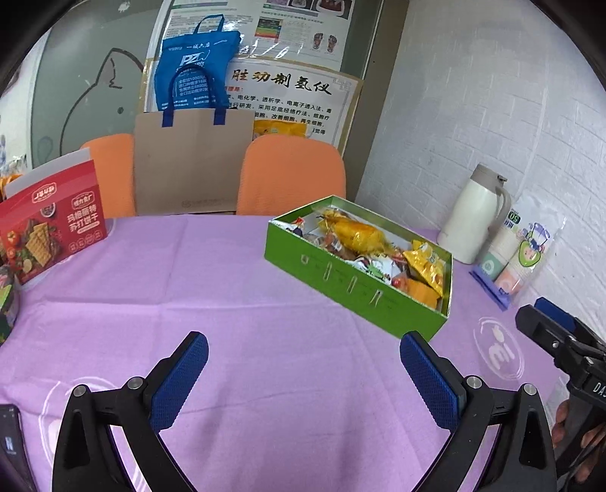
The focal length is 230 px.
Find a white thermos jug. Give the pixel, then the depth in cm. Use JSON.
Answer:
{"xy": [474, 220], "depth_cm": 45.8}

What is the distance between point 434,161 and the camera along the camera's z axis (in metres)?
0.670

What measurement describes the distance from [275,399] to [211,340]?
0.096 meters

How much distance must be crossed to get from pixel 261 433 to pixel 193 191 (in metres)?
0.764

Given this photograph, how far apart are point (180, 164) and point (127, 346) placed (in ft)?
2.154

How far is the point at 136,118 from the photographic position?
1.629 ft

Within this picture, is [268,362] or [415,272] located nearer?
[268,362]

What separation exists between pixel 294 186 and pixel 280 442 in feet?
2.257

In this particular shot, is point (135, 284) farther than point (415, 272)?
No

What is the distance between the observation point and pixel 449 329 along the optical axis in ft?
1.047

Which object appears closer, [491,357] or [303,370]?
[303,370]

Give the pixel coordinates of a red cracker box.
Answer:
[53, 227]

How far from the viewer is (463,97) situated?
479 millimetres

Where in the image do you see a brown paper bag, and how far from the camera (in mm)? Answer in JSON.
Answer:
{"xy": [189, 163], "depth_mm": 656}

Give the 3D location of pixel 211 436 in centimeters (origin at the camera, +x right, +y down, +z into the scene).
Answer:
(-8.2, 15.1, 15.4)

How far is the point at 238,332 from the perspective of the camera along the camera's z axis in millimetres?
254

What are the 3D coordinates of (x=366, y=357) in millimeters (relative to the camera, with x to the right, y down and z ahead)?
(75, 110, 260)

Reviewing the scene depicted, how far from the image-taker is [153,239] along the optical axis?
35.1cm

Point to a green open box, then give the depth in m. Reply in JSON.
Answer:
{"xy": [360, 291], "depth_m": 0.293}

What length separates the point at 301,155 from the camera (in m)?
0.693

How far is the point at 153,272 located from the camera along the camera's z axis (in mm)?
293
